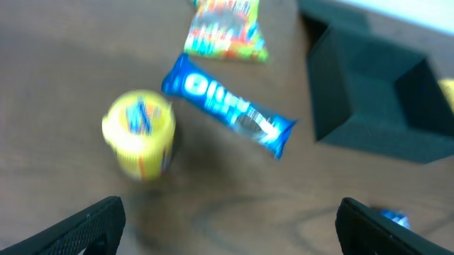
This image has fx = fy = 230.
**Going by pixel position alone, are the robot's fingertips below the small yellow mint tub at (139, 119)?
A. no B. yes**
B

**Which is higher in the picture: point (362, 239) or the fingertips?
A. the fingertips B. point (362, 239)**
A

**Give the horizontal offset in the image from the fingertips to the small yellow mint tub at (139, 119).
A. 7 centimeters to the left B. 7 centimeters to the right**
A

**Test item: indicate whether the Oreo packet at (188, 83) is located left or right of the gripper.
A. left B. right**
A

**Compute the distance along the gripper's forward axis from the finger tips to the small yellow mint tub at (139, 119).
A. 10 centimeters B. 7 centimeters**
A

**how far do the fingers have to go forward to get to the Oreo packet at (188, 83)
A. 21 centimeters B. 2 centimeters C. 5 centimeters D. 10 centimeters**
A

